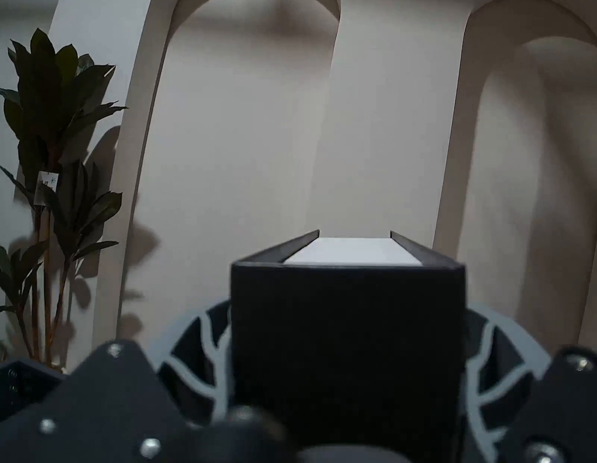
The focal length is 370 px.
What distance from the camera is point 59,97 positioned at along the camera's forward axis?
4.042ft

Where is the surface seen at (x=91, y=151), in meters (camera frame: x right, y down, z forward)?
(-0.846, -0.313, 1.472)

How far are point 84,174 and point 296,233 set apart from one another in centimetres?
86.4

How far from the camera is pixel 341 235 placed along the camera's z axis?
137.4 centimetres

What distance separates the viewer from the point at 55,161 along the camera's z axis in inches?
53.59

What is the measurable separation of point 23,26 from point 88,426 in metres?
2.423

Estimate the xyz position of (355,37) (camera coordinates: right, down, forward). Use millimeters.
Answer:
(207, -737, 1299)

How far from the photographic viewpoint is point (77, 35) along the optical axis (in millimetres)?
1447

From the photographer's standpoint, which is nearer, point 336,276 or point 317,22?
point 336,276

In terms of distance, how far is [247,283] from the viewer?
3.46 inches

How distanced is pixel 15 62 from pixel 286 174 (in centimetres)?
110.6

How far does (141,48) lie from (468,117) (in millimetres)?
1413

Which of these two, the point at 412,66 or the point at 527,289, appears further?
the point at 527,289

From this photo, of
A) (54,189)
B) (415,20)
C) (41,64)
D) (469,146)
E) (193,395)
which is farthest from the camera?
(469,146)

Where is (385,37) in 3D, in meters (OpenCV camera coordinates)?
(0.323, -0.740, 1.283)

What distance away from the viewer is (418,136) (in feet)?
4.259

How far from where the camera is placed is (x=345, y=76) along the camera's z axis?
1.317m

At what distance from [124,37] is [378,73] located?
1.052 m

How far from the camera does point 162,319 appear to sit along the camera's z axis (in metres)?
1.706

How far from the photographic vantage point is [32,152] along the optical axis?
4.188 ft

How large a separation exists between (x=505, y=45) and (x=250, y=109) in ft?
3.868

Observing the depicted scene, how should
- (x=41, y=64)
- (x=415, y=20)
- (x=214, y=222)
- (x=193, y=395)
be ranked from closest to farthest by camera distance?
1. (x=193, y=395)
2. (x=41, y=64)
3. (x=415, y=20)
4. (x=214, y=222)

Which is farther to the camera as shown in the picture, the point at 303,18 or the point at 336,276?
the point at 303,18
